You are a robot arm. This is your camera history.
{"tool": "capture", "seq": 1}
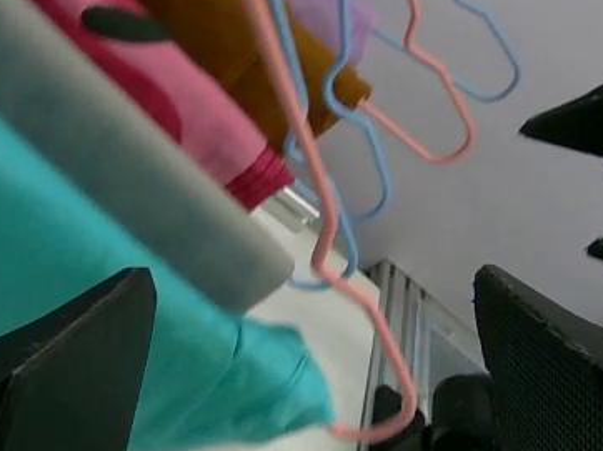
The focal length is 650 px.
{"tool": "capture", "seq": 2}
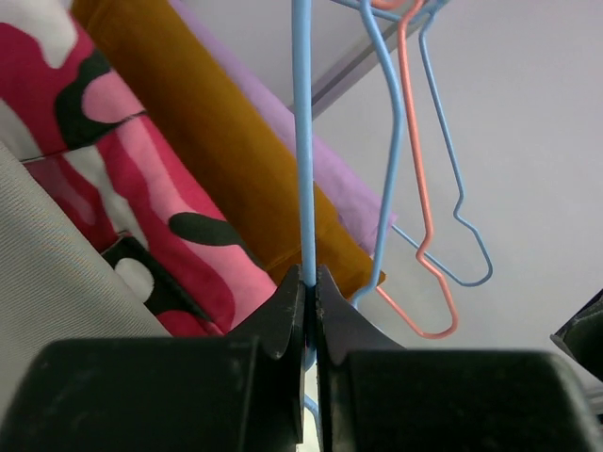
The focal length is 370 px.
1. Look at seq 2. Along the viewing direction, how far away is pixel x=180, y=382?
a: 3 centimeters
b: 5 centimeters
a
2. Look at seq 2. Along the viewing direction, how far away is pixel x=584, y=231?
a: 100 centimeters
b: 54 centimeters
b
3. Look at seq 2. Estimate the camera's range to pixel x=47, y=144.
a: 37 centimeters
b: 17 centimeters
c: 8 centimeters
b
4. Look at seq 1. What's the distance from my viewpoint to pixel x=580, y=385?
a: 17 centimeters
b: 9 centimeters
b
